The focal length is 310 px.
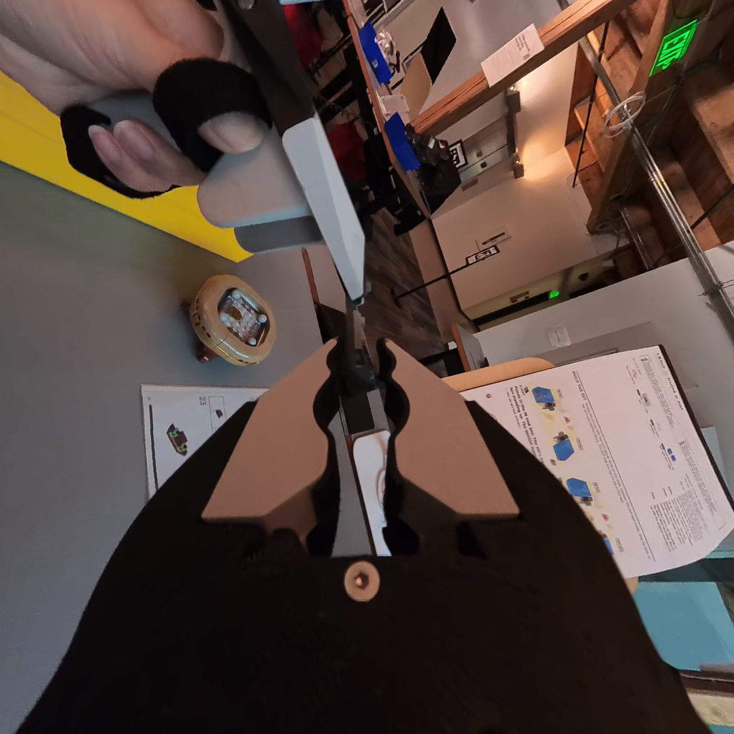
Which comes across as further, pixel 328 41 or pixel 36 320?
pixel 328 41

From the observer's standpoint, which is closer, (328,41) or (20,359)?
(20,359)

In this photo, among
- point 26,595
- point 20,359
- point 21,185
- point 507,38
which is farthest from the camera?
point 507,38

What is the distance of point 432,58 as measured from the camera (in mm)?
1860

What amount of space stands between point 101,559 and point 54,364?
0.488ft

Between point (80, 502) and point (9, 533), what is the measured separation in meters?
0.035

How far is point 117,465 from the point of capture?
9.71 inches

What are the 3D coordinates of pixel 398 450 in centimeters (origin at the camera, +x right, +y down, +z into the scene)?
(0.8, 2.1, 7.8)

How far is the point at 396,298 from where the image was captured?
11.063ft

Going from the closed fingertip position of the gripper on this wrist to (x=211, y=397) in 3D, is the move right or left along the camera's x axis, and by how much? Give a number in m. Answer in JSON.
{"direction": "left", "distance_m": 0.168}

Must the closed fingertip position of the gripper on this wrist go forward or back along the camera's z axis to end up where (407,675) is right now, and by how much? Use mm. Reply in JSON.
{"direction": "back", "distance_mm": 112}

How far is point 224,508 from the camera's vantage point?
0.065m

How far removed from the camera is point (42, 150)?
0.238 m

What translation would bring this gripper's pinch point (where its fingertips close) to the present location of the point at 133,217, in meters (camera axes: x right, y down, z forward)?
(-0.241, -0.142, 0.167)

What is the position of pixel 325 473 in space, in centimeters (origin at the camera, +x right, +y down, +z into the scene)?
(-1.0, 2.5, 7.2)

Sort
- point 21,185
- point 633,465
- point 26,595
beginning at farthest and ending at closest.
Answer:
point 633,465
point 21,185
point 26,595

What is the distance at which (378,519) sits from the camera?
52.7 cm

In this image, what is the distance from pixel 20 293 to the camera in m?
0.229

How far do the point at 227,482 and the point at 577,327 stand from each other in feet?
15.644

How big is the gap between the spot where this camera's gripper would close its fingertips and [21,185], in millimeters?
326

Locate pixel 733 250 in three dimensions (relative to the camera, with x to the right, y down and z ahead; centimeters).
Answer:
(394.6, -125.4, 331.7)

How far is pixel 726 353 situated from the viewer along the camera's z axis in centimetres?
325.8

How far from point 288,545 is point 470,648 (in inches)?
1.32

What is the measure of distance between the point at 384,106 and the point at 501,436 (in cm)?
268.8

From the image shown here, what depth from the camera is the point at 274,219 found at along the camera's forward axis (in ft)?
0.418

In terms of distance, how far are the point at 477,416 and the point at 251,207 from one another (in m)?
0.117

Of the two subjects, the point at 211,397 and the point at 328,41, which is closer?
the point at 211,397
